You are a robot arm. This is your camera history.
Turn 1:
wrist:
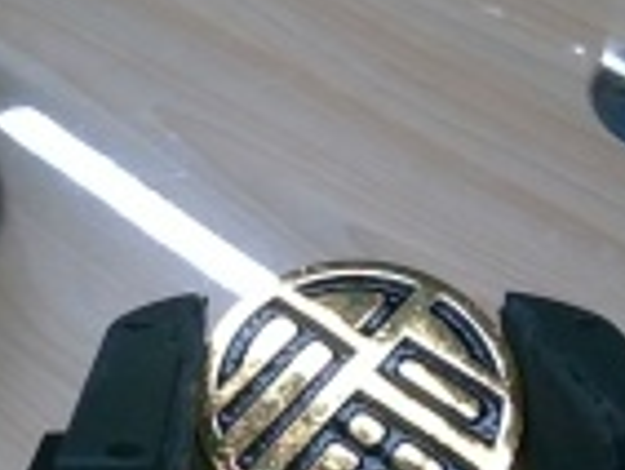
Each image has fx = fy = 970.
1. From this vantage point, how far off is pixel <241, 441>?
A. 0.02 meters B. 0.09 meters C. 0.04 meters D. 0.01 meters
B
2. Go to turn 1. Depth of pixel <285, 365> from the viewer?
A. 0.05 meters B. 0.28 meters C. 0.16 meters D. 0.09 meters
D
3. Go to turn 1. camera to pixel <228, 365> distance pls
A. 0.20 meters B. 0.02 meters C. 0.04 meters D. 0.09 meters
D
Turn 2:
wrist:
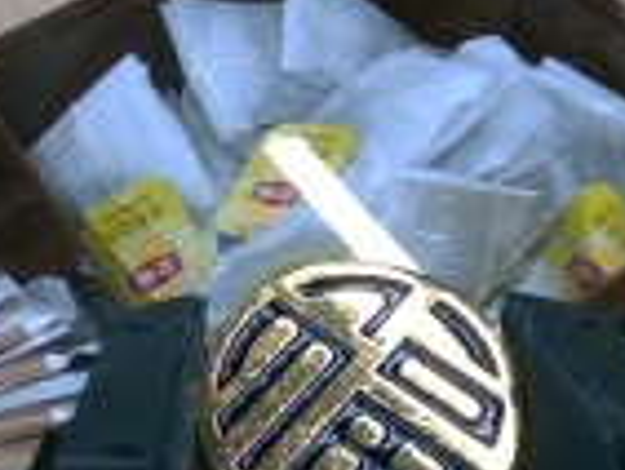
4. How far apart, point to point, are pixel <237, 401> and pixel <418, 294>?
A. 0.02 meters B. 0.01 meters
A
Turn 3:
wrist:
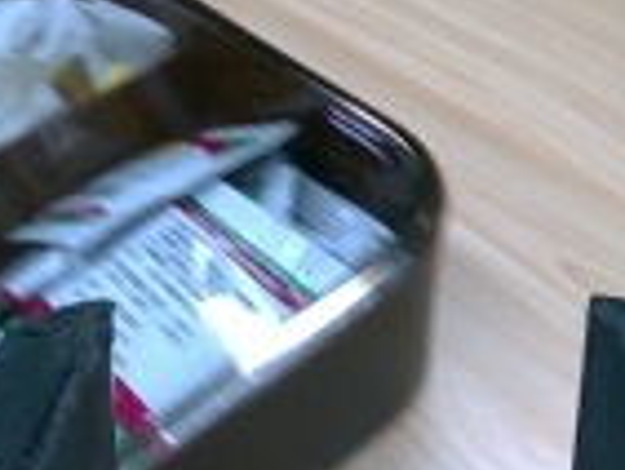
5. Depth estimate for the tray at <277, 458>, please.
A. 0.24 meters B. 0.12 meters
A
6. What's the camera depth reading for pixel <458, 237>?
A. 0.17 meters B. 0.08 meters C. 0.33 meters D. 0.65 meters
C
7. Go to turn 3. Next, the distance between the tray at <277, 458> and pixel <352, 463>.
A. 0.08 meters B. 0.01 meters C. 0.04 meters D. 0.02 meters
C
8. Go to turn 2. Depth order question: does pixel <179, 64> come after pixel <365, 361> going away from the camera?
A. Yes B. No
A
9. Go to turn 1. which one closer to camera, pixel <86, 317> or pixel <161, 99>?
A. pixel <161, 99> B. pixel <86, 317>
B
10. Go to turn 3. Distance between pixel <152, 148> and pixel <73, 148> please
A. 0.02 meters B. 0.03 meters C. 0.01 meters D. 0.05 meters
B
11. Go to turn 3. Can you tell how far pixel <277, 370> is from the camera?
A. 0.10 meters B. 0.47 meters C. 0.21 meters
C
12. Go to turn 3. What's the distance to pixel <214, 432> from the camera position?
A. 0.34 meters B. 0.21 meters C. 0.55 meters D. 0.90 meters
B
